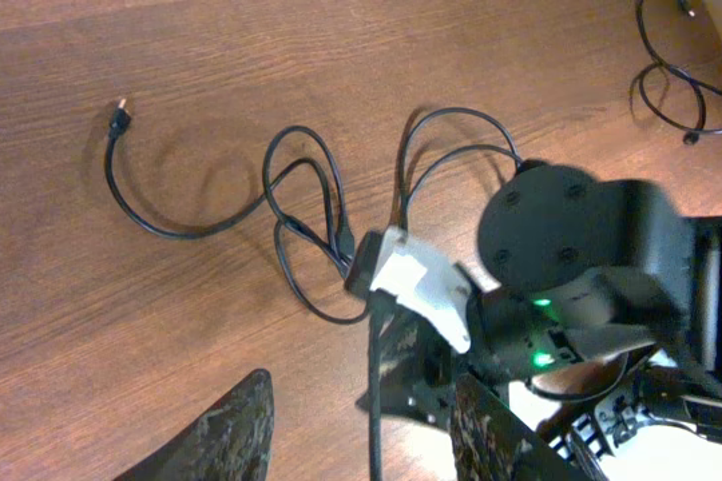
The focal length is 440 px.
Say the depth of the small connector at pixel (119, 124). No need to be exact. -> 39 cm
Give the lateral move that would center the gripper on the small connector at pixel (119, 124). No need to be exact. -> left 23 cm
